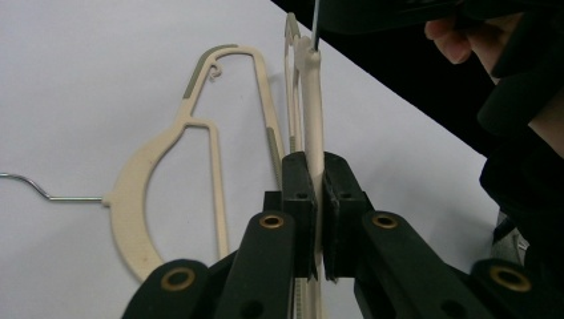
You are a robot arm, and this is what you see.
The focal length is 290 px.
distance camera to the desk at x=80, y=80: 231 millimeters
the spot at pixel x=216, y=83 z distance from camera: 285 millimeters
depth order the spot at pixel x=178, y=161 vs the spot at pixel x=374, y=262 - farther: The spot at pixel x=178, y=161
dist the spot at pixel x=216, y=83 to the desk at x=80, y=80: 112 millimeters
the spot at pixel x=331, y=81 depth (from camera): 362 millimeters
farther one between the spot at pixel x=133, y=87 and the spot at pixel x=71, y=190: The spot at pixel x=133, y=87
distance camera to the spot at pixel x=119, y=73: 249 millimeters
